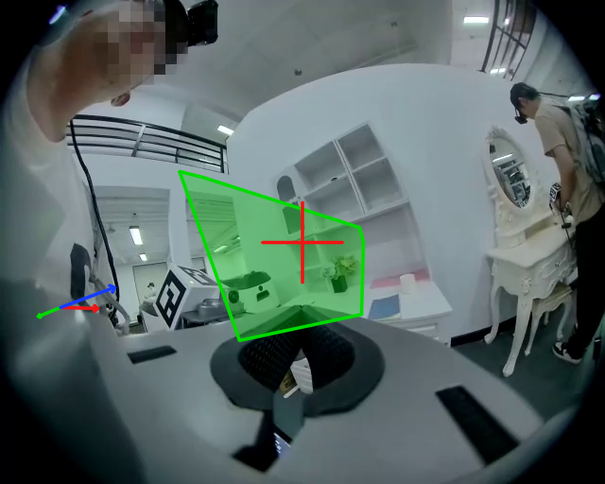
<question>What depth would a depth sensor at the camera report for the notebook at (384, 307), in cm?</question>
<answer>Estimated at 60.6 cm.</answer>
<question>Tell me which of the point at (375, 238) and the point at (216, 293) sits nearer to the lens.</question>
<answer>That's the point at (216, 293).</answer>
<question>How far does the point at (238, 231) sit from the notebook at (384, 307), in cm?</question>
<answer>Around 215.0 cm.</answer>
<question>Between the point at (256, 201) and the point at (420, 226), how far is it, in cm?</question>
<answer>It's about 180.1 cm.</answer>
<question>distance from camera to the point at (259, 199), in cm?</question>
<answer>It's 182.4 cm away.</answer>
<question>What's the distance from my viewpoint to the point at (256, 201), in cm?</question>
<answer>Estimated at 186.1 cm.</answer>
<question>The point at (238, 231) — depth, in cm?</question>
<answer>Close to 216.0 cm.</answer>
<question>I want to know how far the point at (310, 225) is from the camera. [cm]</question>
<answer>About 113.0 cm.</answer>
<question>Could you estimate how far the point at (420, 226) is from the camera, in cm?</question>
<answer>Looks like 70.3 cm.</answer>
